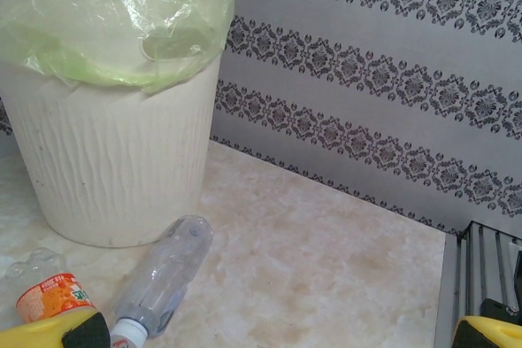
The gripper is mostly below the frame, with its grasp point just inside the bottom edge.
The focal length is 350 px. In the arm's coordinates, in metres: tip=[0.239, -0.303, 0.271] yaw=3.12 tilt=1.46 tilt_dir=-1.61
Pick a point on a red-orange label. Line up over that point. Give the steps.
Red-orange label: pixel (59, 294)
Where the gripper would land: below the picture
Offset right in the picture ≈ -0.172 m
Offset up in the picture ≈ 0.160 m
Picture right, in the arm's axes = (cos(yaw), sin(yaw)) = (cos(3.12), sin(3.12)) = (-1.000, 0.022)
Picture up, in the arm's axes = (-sin(yaw), cos(yaw)) = (-0.022, -1.000)
Move = offset right · picture right + offset up · picture up = -0.172 · (-1.000, 0.022) + 0.160 · (-0.022, -1.000) = (0.168, -0.164) m
Target = tip + move = (0.239, -0.303) + (0.168, -0.164) = (0.407, -0.467) m
Length of the move = √(0.168² + (-0.164)²) = 0.235 m
Lined up to begin with (within 0.02 m)? 0.235 ≥ 0.02, so no
